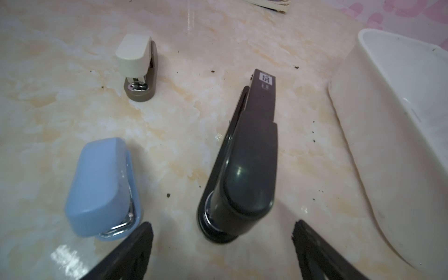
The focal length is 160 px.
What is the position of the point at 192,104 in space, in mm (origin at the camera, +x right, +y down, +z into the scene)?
(-33, -36, 168)

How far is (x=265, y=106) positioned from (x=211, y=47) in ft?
0.495

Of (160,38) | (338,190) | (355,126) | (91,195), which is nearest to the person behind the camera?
(91,195)

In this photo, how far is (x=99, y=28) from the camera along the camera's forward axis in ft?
0.655

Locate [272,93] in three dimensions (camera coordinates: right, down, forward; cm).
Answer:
(4.2, -3.7, 13.4)

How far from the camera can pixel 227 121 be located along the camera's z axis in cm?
16.6

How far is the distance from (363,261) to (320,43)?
31.6 centimetres

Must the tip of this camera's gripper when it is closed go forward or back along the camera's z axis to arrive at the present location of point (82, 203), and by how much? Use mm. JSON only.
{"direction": "back", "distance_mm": 17}

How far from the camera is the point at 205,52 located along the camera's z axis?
216mm

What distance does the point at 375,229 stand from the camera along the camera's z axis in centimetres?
13.9

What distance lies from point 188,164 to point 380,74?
0.627 ft

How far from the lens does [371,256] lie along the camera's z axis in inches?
5.02

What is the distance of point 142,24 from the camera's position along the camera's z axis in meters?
0.220

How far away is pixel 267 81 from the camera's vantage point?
148 mm

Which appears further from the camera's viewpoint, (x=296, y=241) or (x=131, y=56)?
(x=131, y=56)

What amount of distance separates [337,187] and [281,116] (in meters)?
0.086

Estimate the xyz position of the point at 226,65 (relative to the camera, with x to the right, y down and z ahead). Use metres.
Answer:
(0.005, -0.095, 0.211)

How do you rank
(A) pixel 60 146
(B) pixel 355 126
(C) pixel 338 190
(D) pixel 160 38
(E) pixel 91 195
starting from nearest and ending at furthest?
(E) pixel 91 195 < (A) pixel 60 146 < (C) pixel 338 190 < (B) pixel 355 126 < (D) pixel 160 38

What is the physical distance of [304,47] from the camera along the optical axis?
0.274 m

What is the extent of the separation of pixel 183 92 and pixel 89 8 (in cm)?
18.8

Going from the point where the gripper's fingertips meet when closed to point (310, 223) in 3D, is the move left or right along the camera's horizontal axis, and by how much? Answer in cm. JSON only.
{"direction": "right", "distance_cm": 7.4}

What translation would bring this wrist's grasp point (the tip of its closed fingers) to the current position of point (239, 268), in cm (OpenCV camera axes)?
(1.3, 3.2, 1.3)

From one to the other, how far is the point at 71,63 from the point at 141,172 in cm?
14.2

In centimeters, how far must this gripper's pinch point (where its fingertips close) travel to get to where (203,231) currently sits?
2.2

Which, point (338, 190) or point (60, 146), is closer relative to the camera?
point (60, 146)

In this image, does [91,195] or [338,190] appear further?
[338,190]

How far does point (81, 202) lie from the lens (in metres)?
0.077
